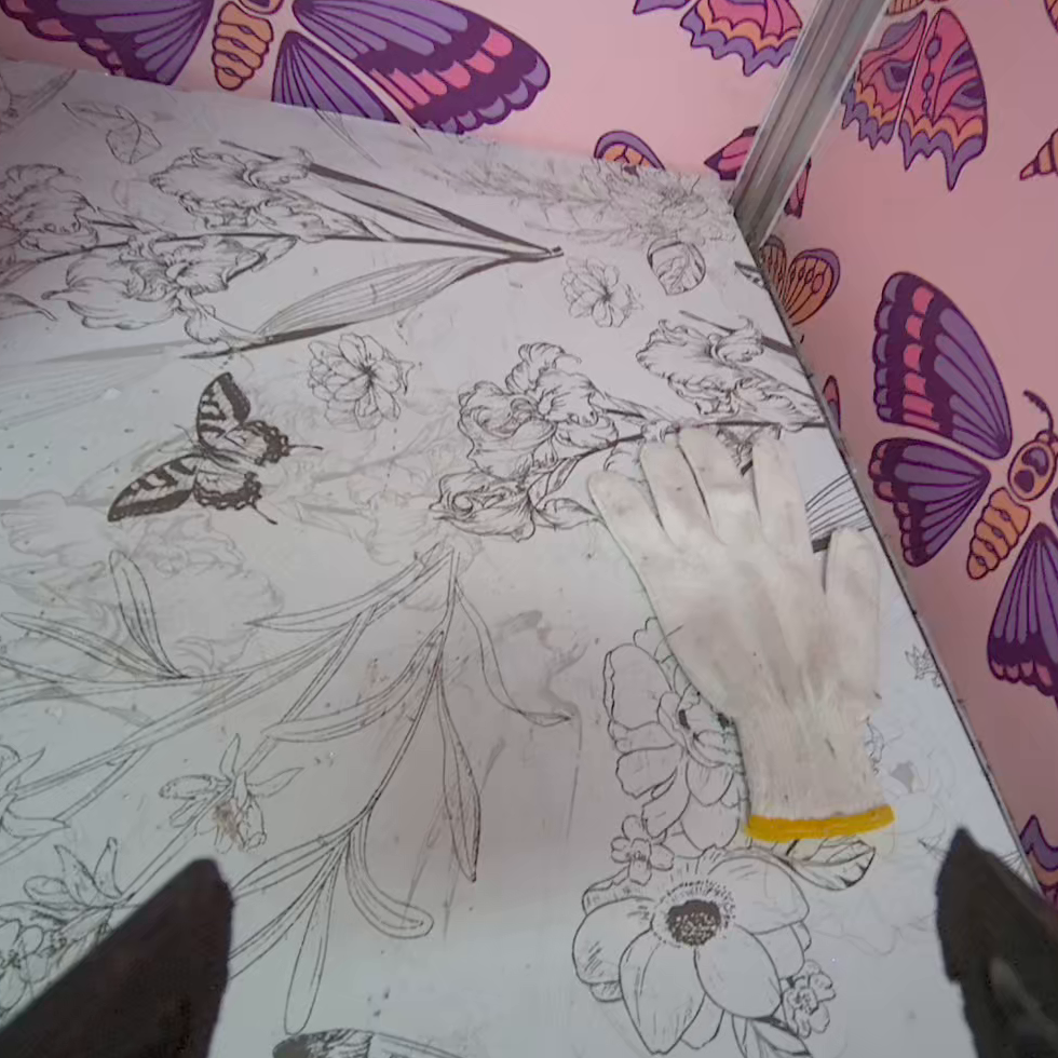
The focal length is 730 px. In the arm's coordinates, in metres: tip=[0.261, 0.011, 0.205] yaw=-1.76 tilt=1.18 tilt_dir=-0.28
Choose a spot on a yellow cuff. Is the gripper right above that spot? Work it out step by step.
Yellow cuff: pixel (821, 827)
Going straight down, the gripper lands at: (453, 1052)
Error right in the image ≈ 0.146 m
Error up in the image ≈ 0.077 m
Image right, in the arm's axes = (cos(yaw), sin(yaw)) = (cos(-1.76), sin(-1.76)) = (-0.188, -0.982)
Image up, in the arm's axes = (-sin(yaw), cos(yaw)) = (0.982, -0.188)
Move = error right × image right + error up × image up = 0.146 × (-0.188, -0.982) + 0.077 × (0.982, -0.188) = (0.048, -0.158) m
Target = tip + move = (0.261, 0.011) + (0.048, -0.158) = (0.309, -0.147) m
Distance to move = √(0.048² + (-0.158)²) = 0.165 m
Lined up (within 0.02 m)? 0.165 ≥ 0.02, so no
